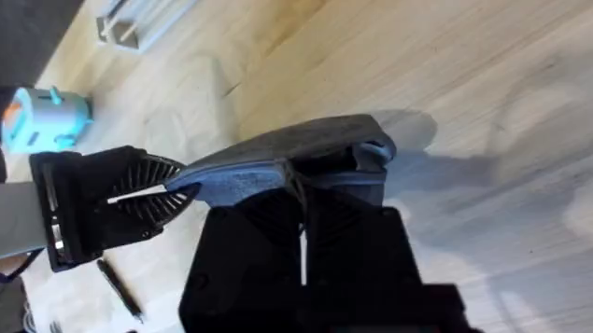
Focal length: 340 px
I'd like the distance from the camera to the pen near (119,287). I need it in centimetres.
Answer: 58.6 cm.
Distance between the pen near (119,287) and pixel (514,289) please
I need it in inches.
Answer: 22.8 in.
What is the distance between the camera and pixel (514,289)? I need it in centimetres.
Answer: 26.3 cm.
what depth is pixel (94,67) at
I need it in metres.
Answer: 0.602 m.
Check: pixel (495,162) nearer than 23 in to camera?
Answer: Yes.
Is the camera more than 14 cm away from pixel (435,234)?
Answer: Yes.
